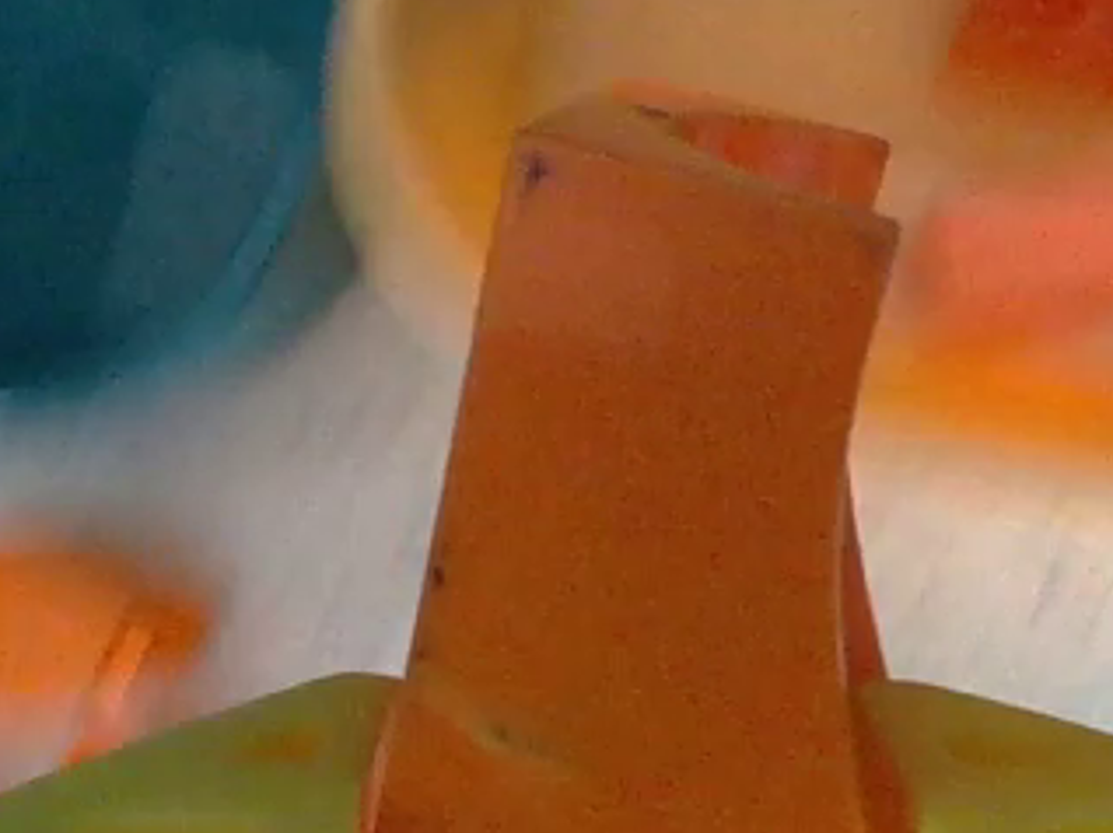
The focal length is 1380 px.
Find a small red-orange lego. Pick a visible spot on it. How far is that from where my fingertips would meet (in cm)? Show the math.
Where the fingertips would meet: pixel (638, 740), depth ≈ 9.3 cm
Small red-orange lego: pixel (40, 652), depth ≈ 21.8 cm
Ahead = object depth − fingertip depth = 21.8 − 9.3 = 12.5 cm
Right of the fingertips ≈ -9.4 cm
Down from the fingertips ≈ 3.3 cm
Distance = √(ahead² + right² + down²) = √(12.5² + (-9.4)² + 3.3²) = 16.0 cm
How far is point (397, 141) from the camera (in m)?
0.19
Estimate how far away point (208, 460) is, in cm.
25.1
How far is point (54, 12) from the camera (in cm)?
26.7
